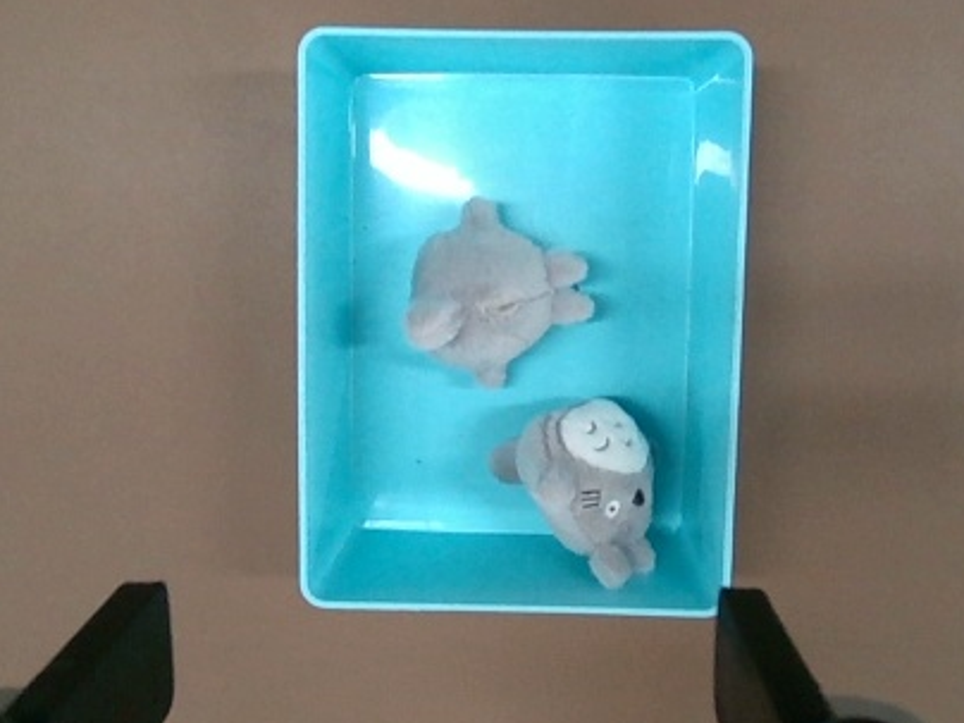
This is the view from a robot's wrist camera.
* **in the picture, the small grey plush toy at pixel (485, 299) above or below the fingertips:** above
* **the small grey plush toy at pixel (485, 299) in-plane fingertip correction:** right: 0.1 cm; up: 2.6 cm
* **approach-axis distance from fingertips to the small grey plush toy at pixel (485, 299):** 36.8 cm
